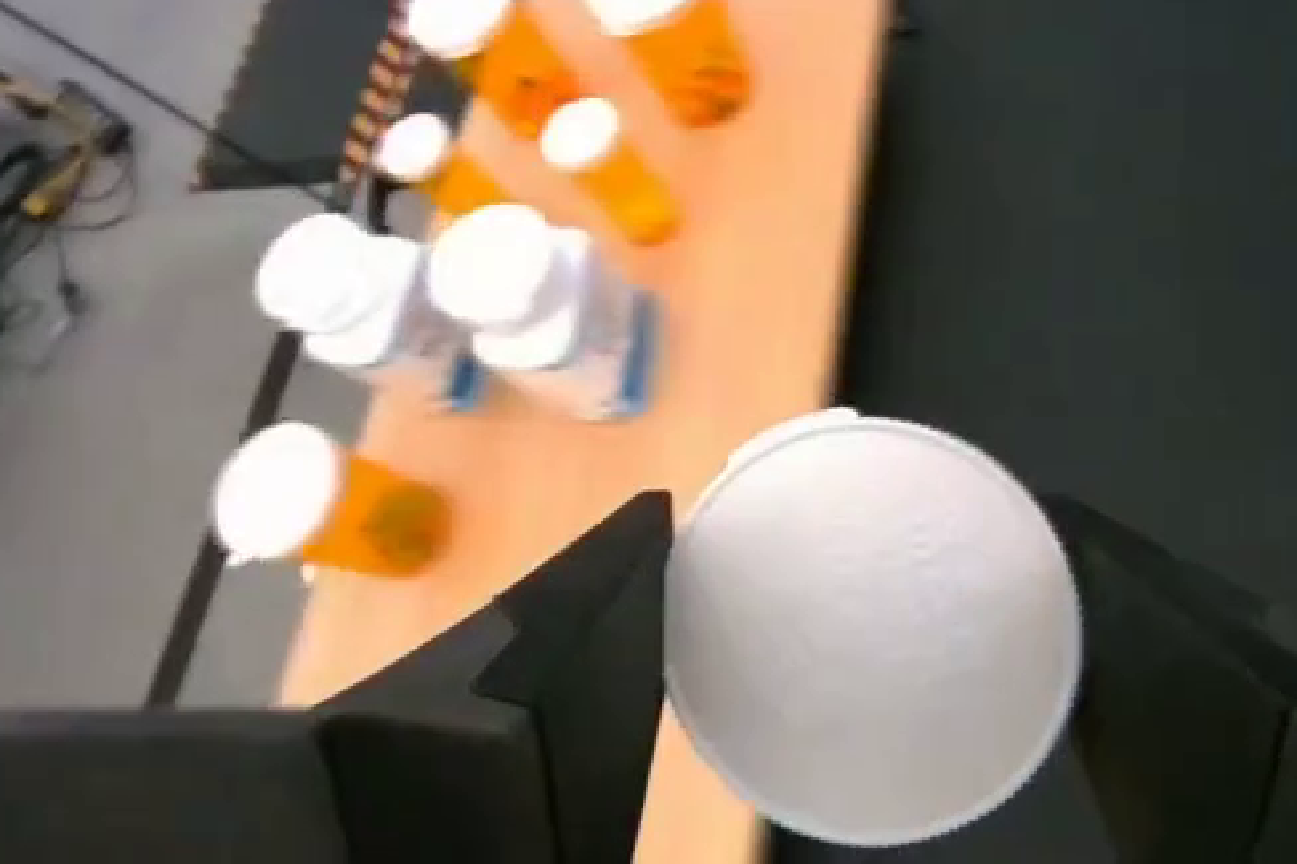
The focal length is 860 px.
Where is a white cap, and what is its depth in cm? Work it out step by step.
Location: (870, 626)
Endpoints: (665, 630), (1083, 630)
Apparent size = 1083 − 665 = 418 px
Real size ≈ 4.3 cm
Distance = focal length × real size / apparent size = 860 × 4.3 / 418 = 8.8 cm
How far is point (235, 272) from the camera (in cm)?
180.1
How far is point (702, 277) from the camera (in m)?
0.338
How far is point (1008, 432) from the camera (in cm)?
32.7
